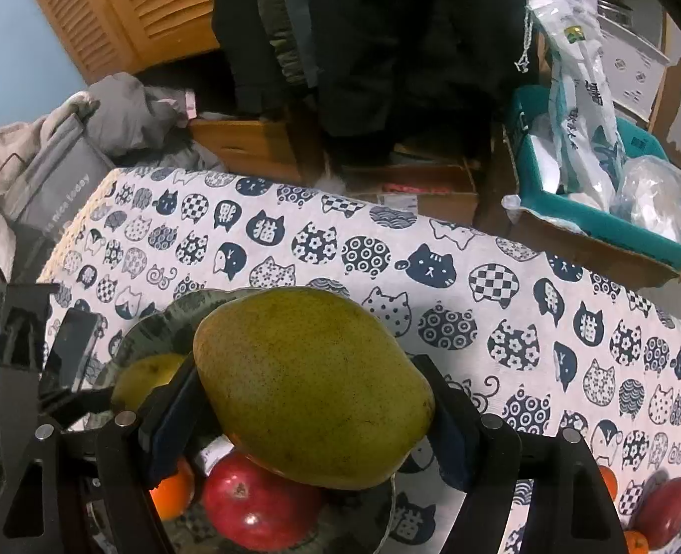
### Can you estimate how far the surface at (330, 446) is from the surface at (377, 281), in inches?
6.7 in

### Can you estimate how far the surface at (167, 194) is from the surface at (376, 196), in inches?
16.7 in

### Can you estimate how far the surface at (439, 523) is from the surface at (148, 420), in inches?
6.9 in

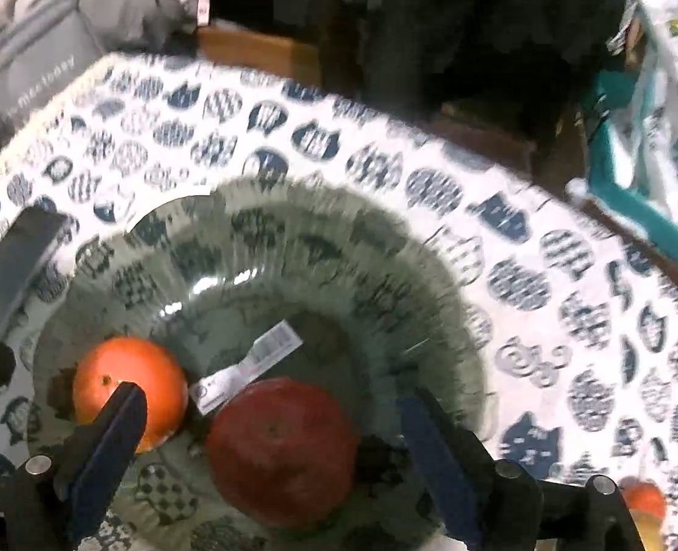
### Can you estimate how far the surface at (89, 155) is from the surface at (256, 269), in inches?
8.8 in

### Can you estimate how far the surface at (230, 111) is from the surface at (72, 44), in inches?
12.1 in

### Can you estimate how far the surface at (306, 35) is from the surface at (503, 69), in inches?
14.7 in

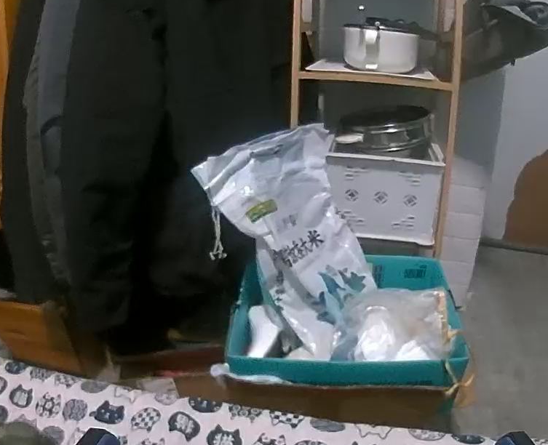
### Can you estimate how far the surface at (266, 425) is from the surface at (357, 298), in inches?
10.0 in

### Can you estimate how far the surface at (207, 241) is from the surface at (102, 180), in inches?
7.9 in

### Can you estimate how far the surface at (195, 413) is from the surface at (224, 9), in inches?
26.8 in

